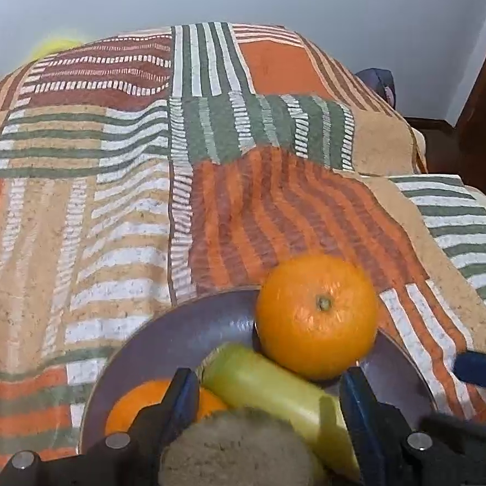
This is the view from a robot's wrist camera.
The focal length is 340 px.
Prompt: If the big orange at [318, 317] gets towed away from the middle of the image, which side goes first, left or right?
(1) left (2) right
Response: (2) right

Prompt: Should the camera pan left to bring the big orange at [318, 317] to the centre of the shot?
(1) no (2) yes
Response: (1) no

Prompt: Would you be wrong to say the purple plate at [398, 381] is in neither the centre nor the right of the picture?
(1) no (2) yes
Response: (2) yes

